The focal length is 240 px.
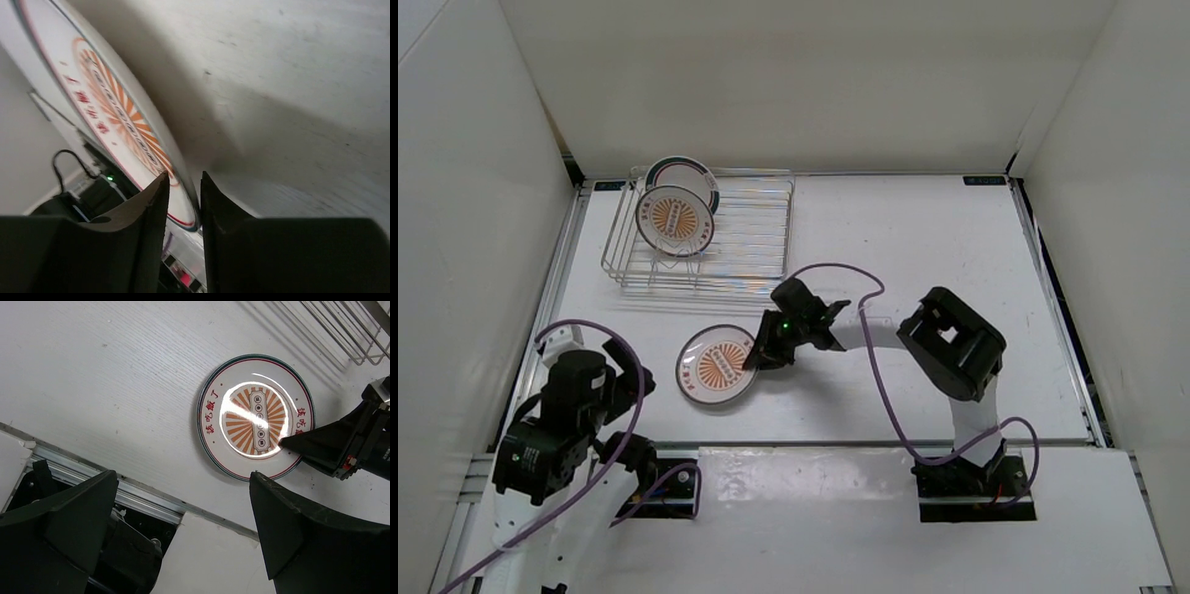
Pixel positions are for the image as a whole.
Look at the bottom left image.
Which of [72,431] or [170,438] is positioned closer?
[72,431]

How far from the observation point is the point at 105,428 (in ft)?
0.968

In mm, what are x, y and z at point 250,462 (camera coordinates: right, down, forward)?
(91, 19, 362)

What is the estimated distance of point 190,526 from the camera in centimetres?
34.4

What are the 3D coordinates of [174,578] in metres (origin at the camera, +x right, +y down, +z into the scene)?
(-0.024, 0.188, 0.346)

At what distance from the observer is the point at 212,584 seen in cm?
36.8

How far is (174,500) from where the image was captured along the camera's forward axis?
1.103 feet

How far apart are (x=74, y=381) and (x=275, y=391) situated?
27.7 cm

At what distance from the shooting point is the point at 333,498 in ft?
1.423

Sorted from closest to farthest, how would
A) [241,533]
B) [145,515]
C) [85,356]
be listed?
[85,356]
[145,515]
[241,533]

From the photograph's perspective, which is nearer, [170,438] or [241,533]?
[170,438]

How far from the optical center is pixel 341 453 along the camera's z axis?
12.11 inches

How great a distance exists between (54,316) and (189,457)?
229 mm

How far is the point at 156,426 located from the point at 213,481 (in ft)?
0.380

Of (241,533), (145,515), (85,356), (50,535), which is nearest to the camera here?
(50,535)

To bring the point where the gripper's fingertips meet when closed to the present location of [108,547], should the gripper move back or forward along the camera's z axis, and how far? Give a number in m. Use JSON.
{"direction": "forward", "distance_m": 0.031}

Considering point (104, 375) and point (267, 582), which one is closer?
point (104, 375)

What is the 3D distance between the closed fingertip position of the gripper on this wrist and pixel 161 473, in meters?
0.179

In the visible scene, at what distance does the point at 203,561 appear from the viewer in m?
0.357

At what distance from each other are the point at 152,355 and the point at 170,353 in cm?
2.4

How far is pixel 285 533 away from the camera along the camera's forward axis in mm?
93

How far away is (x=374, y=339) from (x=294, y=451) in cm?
26.8

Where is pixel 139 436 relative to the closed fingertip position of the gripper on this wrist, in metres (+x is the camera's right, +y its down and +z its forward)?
(-0.061, -0.034, 0.160)

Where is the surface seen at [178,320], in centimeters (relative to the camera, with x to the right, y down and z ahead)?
(-1.5, -16.7, 30.8)

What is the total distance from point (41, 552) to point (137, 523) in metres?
0.250

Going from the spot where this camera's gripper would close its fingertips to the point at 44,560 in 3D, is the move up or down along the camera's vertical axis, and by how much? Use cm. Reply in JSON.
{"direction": "down", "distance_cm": 2.0}

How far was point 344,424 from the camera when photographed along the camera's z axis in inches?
12.41
